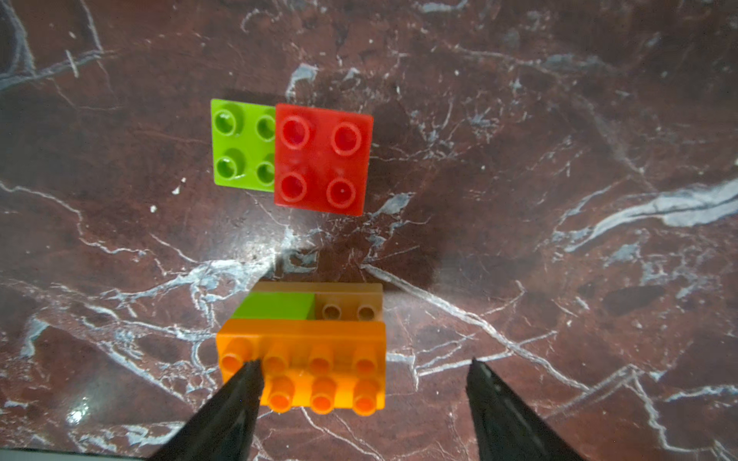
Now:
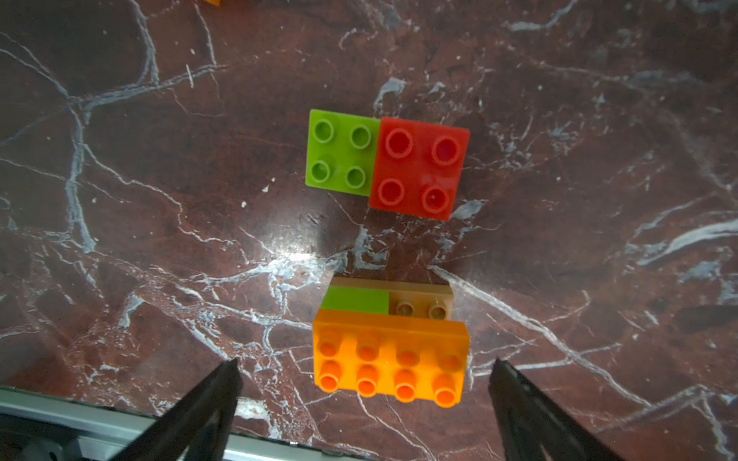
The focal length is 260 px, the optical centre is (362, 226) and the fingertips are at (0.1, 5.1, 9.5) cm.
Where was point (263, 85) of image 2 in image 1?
[160, 73]
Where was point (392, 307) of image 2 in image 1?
[316, 310]
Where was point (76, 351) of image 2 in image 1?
out of view
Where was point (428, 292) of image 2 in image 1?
[355, 291]
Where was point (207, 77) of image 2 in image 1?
[93, 65]
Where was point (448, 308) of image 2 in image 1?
[378, 308]
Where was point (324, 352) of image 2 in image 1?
[228, 367]
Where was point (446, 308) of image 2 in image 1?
[374, 308]
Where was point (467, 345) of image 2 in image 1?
[385, 346]
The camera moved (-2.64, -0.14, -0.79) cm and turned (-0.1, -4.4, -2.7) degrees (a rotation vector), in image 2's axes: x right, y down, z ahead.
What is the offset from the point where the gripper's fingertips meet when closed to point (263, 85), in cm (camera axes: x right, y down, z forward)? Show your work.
In image 1: (160, 73)
Lens distortion: small
Without the rotation = (160, 73) rotated by (0.1, 4.4, 2.7) degrees = (197, 72)
Parallax in x = 197 − 263 = -66 px
Pixels from centre = 197 − 362 = -165 px
Depth = (focal length × move right − pixels from centre × move ahead) / parallax = (260 × (-2.64) − (-165) × (-0.79)) / (-66) = (-686.4 − 130.35) / (-66) = -816.75 / (-66) = 12.4 cm
Right of the camera ≈ -4.7 cm
Down from the camera ≈ -6.3 cm
From the fingertips = (right, down, depth) − fingertips = (-4.7, -6.3, 12.4) − (0.1, 5.1, 9.5) = (-4.8, -11.4, 2.9) cm
Is that point where the fingertips would close? no
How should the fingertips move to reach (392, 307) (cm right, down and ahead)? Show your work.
In image 1: (316, 310)
Lens distortion: small
Without the rotation = (316, 310) rotated by (0.1, 4.4, 2.7) degrees = (333, 307)
Parallax in x = 333 − 392 = -59 px
Pixels from centre = 333 − 362 = -29 px
Depth = (focal length × move right − pixels from centre × move ahead) / parallax = (260 × (-2.64) − (-29) × (-0.79)) / (-59) = (-686.4 − 22.91) / (-59) = -709.31 / (-59) = 12.0 cm
Right of the camera ≈ 1.4 cm
Down from the camera ≈ 3.5 cm
From the fingertips = (right, down, depth) − fingertips = (1.4, 3.5, 12.0) − (0.1, 5.1, 9.5) = (1.3, -1.6, 2.5) cm
Is that point where the fingertips would close? no
